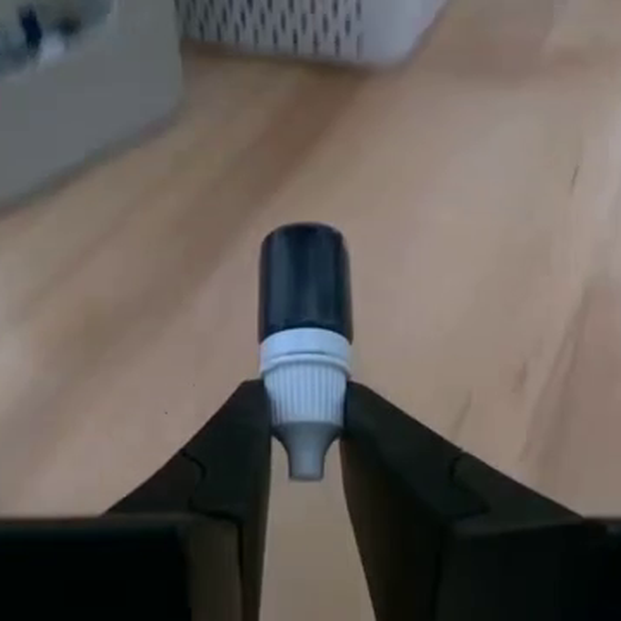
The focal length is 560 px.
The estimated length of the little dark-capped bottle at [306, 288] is 0.052 m.
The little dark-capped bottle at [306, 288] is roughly 0.017 m across.
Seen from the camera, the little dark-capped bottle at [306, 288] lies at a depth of 0.111 m.
